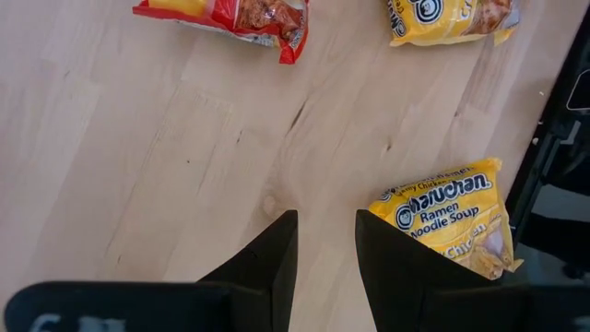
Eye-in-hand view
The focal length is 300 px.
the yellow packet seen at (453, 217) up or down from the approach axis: Down.
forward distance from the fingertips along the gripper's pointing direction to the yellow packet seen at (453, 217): 0.128 m.
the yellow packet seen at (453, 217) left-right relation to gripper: Right.
